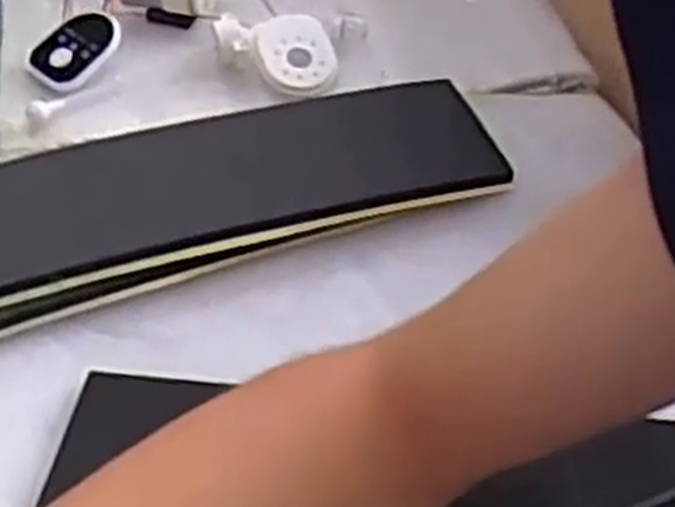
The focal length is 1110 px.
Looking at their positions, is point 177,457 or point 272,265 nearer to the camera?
point 177,457

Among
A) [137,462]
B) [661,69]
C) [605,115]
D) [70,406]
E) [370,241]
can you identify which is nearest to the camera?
[661,69]

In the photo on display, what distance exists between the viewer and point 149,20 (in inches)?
29.16

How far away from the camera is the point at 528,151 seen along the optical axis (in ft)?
2.010

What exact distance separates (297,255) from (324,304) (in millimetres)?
28

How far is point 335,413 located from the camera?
0.398 meters

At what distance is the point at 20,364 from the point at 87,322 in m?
0.036

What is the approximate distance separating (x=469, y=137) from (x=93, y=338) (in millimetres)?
227

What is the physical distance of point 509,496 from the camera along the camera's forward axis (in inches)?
17.44

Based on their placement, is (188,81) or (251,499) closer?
(251,499)

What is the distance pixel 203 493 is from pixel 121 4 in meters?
0.442

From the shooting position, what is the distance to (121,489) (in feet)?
1.255

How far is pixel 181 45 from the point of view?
71.8cm

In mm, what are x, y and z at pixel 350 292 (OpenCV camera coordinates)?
(7, 19, 569)

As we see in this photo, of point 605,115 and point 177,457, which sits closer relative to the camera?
point 177,457

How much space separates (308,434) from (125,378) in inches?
6.12

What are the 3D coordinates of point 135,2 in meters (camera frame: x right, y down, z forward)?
(-0.136, -0.169, 0.742)

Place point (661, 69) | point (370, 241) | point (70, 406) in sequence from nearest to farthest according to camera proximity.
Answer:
point (661, 69) < point (70, 406) < point (370, 241)

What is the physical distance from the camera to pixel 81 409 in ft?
1.706

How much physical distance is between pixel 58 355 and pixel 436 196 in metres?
0.203

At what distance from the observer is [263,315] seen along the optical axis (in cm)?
55.8

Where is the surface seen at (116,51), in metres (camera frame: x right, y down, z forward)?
(-0.138, -0.127, 0.697)

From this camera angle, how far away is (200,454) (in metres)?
0.389
